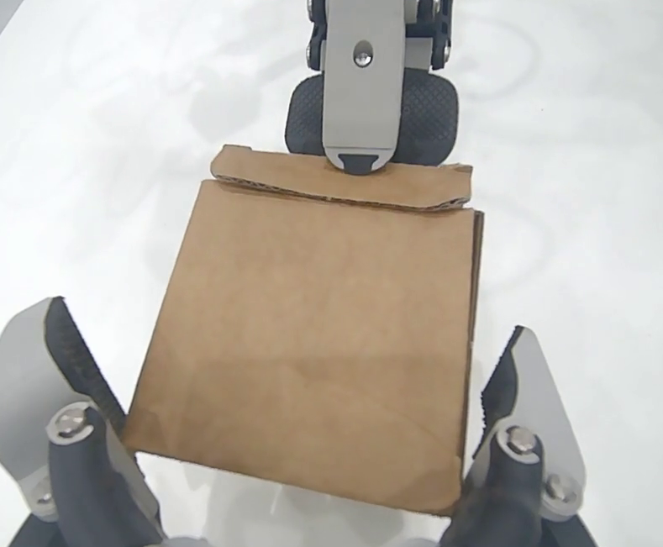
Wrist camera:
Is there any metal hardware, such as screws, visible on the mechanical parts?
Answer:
Yes, metal screws are visible on the mechanical parts.
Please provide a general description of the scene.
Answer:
A brown, folded cardboard box rests on a smooth white surface. Two gripper fingers with dark pads reach in from the lower corners on either side of it, and another grey and black mechanical gripper part meets its flap at the top.
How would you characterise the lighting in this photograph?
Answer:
The lighting is bright and fairly even.
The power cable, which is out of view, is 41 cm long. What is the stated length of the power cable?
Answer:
41 cm
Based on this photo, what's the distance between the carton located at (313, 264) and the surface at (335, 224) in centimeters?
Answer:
1.3 cm.
